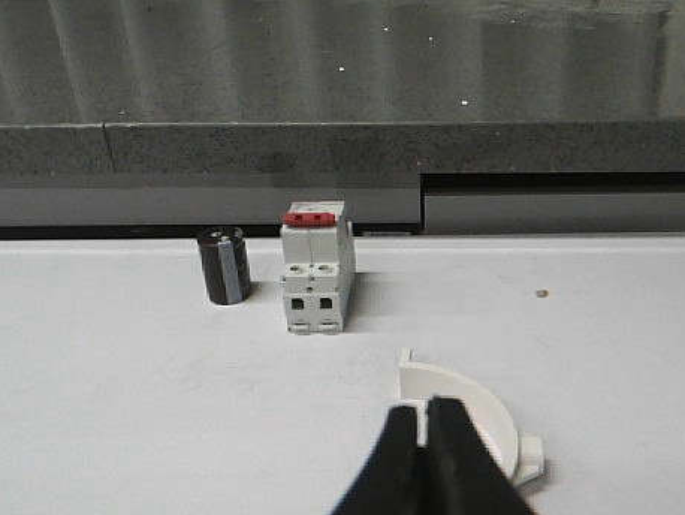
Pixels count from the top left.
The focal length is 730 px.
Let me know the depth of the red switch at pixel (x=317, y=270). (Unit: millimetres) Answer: 449 mm
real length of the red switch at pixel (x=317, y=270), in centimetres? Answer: 8.3 cm
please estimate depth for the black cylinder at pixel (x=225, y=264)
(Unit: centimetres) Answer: 48.3 cm
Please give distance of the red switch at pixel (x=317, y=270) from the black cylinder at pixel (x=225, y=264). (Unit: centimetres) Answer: 7.4 cm
